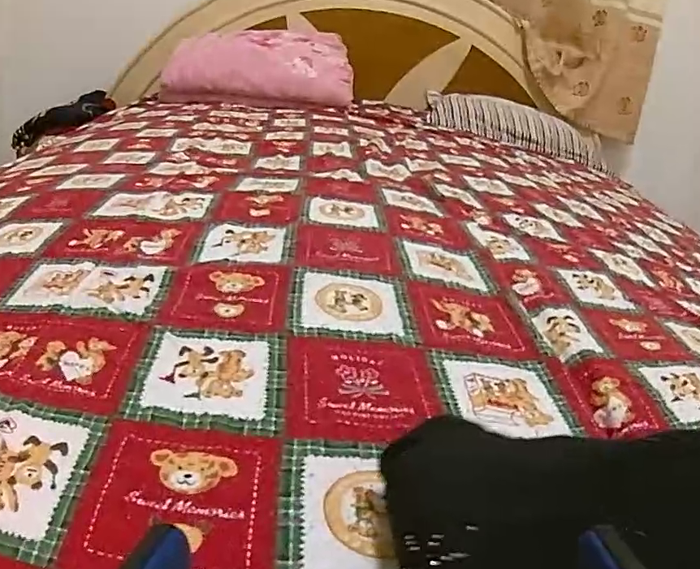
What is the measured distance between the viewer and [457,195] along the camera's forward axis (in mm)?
746

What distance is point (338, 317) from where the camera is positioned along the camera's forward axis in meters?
0.363

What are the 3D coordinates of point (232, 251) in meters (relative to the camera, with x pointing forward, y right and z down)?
(0.441, -0.105, -0.032)

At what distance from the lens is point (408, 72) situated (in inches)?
67.41

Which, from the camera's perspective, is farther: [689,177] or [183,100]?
[689,177]

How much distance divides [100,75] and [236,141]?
1.214m

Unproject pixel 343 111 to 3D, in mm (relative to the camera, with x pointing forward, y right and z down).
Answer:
(1388, -25, -505)

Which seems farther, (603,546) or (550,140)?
(550,140)

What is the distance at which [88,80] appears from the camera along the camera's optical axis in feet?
5.436

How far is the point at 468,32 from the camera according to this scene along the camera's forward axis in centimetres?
164.3

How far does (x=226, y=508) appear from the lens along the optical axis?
7.90 inches

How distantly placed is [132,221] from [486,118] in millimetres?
1296

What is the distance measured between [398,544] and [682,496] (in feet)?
0.452

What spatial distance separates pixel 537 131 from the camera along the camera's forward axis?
59.29 inches

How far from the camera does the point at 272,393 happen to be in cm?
27.9

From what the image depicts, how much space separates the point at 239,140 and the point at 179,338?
68.8 cm

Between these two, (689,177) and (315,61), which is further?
(689,177)

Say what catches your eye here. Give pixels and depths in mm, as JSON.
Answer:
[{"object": "pink pillow", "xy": [259, 66], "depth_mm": 1339}, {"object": "pants", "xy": [523, 566], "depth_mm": 152}, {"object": "bed", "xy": [312, 289], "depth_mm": 393}]
